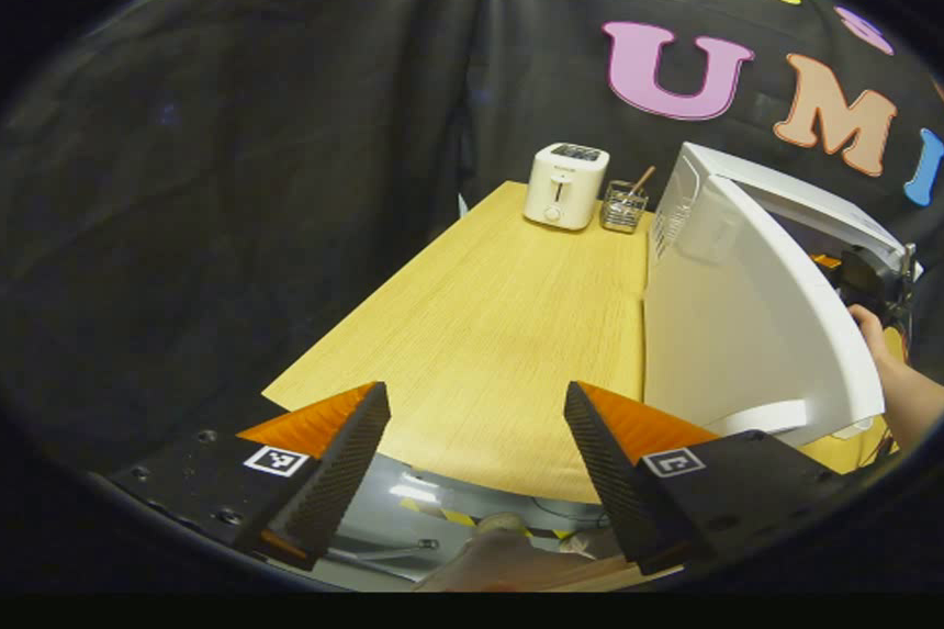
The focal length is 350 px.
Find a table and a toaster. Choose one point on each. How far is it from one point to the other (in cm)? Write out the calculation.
Table: pixel (492, 345), depth ≈ 38.7 cm
Toaster: pixel (565, 184), depth ≈ 56.2 cm
Gap in the image plane ≈ 28.5 cm
Depth gap = 56.2 - 38.7 = 17.5 cm
Distance = √(gap in the image plane² + depth gap²) = √(28.5² + 17.5²) = 33.4 cm
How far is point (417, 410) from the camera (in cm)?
30.6
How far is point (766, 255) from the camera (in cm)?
17.7
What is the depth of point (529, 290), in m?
0.475
